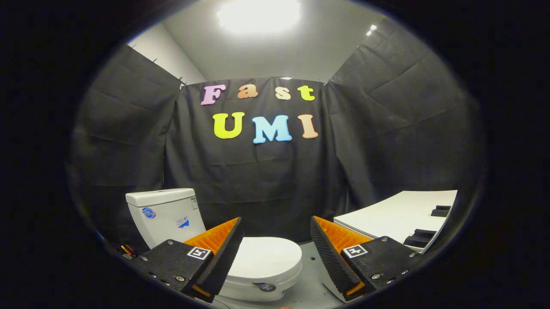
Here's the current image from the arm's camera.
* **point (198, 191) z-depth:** 109.5 centimeters
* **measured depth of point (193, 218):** 51.5 centimeters
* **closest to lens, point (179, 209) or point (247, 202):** point (179, 209)
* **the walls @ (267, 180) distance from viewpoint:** 124.2 centimeters
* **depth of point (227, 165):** 121.4 centimeters
